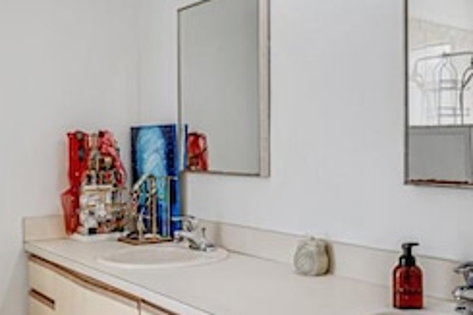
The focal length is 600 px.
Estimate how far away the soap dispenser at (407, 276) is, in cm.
156.1
